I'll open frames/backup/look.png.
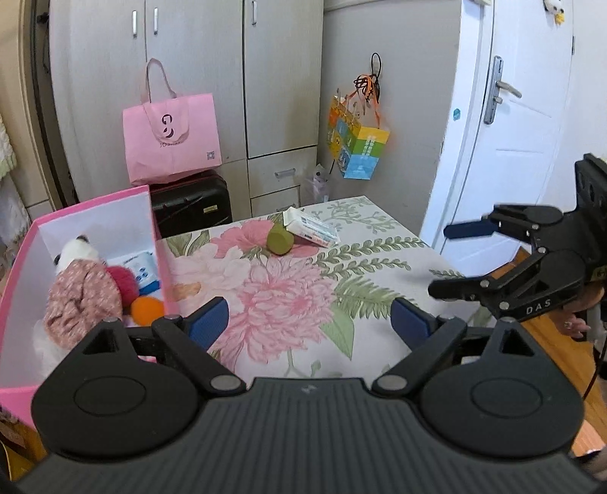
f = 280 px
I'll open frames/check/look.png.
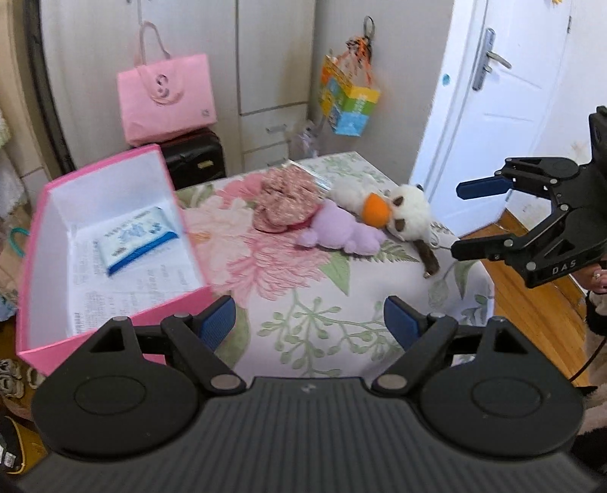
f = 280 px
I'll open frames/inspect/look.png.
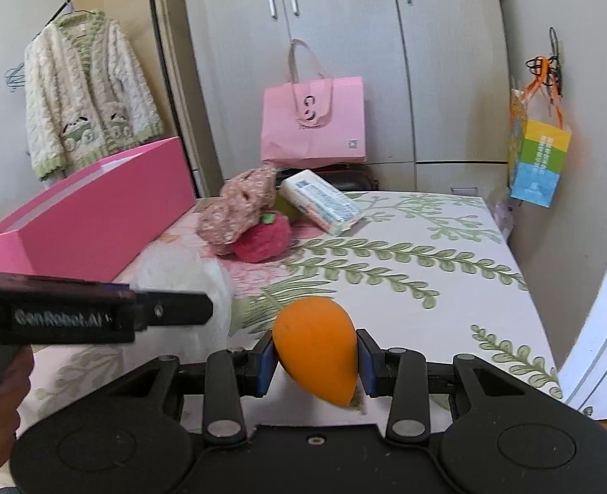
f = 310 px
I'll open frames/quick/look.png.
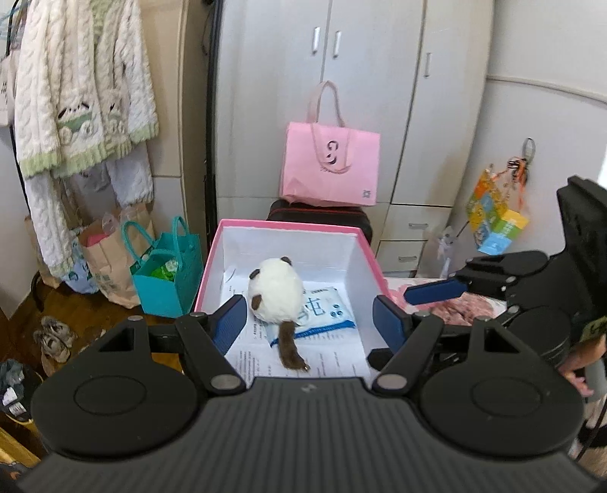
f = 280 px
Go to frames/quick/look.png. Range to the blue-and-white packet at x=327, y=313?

0.379 m.

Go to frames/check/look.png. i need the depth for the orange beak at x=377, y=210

0.401 m.

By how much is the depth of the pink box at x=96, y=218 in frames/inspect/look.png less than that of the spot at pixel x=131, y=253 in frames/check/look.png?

0.054 m.

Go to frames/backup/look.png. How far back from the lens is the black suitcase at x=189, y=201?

0.836 m.

